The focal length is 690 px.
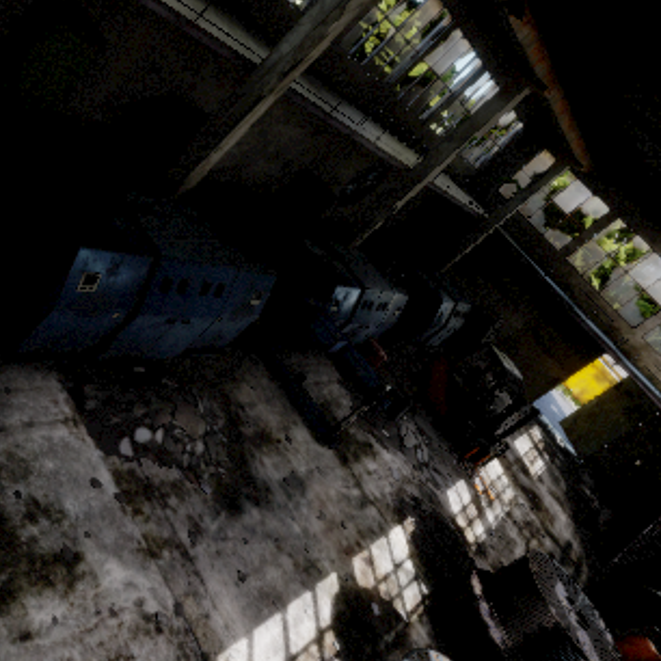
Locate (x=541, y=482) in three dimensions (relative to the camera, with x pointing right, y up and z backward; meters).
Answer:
(6.33, -4.66, -24.42)

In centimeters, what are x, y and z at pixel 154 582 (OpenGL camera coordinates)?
(-203, -282, -789)

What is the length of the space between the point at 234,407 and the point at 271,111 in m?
9.08

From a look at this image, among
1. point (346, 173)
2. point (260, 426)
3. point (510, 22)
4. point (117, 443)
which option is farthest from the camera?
point (346, 173)

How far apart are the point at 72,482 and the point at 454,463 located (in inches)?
504

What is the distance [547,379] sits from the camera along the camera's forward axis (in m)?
32.0

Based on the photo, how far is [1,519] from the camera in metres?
6.66

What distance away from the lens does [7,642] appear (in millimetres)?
5976

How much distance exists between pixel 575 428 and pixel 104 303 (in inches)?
1104

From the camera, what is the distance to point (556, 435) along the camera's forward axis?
3179cm

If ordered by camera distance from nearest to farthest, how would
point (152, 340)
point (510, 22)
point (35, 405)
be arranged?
point (35, 405) → point (152, 340) → point (510, 22)

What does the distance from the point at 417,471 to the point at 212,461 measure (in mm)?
7467

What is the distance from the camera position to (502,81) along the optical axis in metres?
25.4

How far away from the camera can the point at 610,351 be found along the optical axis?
2856cm

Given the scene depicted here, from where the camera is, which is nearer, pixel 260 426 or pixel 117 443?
pixel 117 443

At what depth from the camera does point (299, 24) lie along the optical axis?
11.2m

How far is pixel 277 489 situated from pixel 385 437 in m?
5.53

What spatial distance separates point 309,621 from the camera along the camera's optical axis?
9819 mm

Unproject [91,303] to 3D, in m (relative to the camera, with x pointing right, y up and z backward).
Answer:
(-3.03, 0.34, -8.36)

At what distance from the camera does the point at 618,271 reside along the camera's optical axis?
5368 centimetres

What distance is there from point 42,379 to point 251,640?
4.03 m

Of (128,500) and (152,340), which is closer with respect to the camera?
(128,500)

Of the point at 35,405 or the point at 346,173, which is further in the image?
the point at 346,173
